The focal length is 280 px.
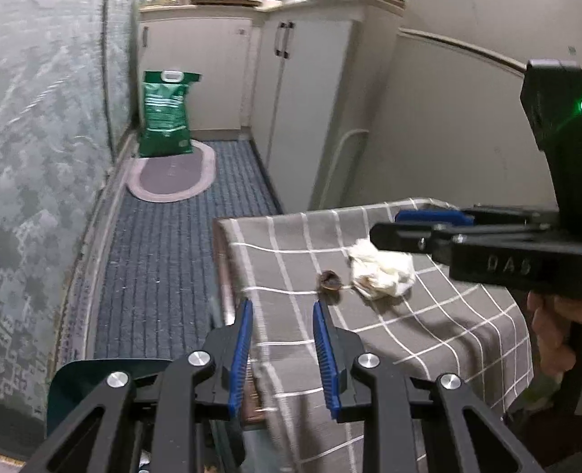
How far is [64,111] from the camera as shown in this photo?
1.404 feet

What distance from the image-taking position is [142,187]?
38.72 inches

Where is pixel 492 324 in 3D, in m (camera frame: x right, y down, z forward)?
(0.182, 0.078, 0.192)

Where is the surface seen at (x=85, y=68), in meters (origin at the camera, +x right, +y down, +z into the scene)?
(-0.546, -0.452, 0.484)

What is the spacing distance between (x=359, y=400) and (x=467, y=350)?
160 millimetres

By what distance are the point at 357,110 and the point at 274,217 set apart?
415 millimetres

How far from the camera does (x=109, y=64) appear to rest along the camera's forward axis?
732 mm

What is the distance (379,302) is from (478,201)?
22.3cm

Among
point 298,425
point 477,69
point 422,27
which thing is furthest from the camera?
point 422,27

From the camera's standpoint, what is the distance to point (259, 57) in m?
1.126

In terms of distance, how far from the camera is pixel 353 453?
12.1cm

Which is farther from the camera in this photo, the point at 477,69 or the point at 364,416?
the point at 477,69

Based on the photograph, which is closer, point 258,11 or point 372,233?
point 372,233

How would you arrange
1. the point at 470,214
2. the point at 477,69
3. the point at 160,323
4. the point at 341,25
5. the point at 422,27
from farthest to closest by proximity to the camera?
1. the point at 160,323
2. the point at 341,25
3. the point at 422,27
4. the point at 477,69
5. the point at 470,214

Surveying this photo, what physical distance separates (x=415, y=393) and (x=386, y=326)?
139mm

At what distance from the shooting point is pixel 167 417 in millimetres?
54

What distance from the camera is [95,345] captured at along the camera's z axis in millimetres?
515

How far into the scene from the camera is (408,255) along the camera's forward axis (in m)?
0.240

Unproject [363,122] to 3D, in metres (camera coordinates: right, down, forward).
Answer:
(0.158, -0.246, 0.552)

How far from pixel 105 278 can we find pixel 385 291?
761mm

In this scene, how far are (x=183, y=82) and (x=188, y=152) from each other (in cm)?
35.2

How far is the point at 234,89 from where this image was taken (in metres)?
1.226

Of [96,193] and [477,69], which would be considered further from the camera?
[96,193]
